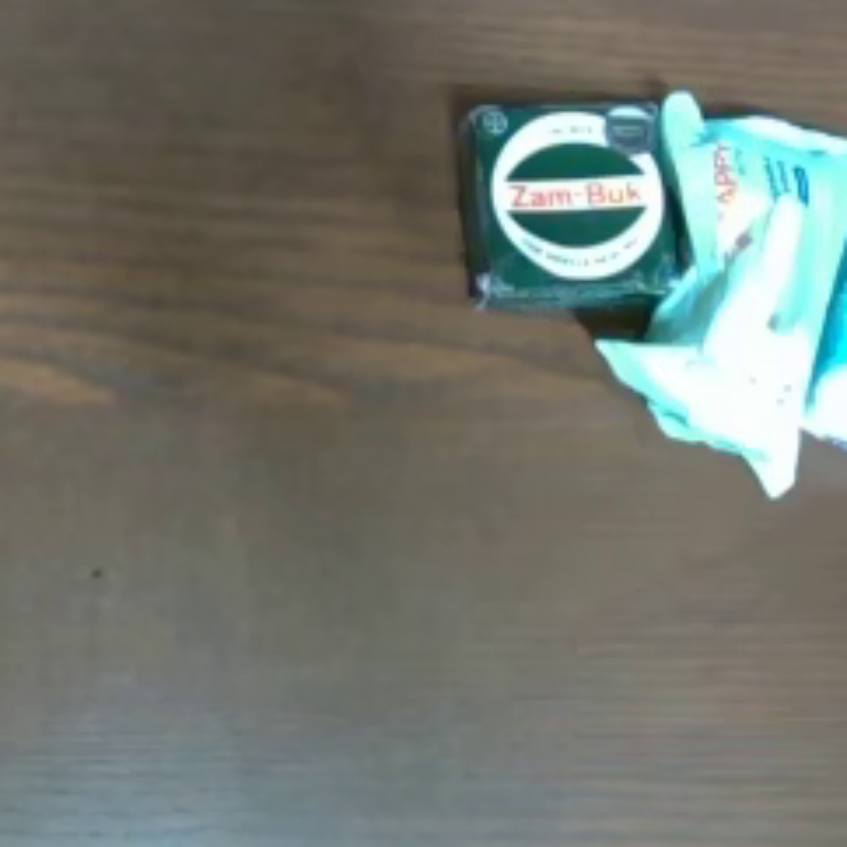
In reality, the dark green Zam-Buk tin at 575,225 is 6 cm wide.
